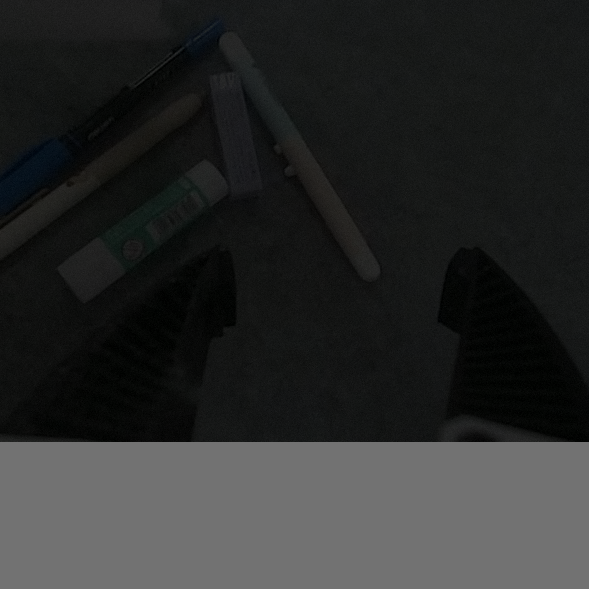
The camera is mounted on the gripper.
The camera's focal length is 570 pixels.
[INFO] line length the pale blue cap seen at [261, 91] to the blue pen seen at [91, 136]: 0.083m.
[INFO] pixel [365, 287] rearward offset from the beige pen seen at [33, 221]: 0.039m.
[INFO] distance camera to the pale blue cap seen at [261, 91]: 0.277m.
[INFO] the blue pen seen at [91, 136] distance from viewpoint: 0.259m.
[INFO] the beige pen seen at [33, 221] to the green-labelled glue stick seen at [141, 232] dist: 0.046m.
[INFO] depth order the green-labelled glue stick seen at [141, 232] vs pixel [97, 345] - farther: The green-labelled glue stick seen at [141, 232].
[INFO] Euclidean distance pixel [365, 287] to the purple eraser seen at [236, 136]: 0.097m.
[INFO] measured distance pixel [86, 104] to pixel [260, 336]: 0.137m.
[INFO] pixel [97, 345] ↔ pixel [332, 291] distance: 0.186m.
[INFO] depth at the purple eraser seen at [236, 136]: 0.269m.
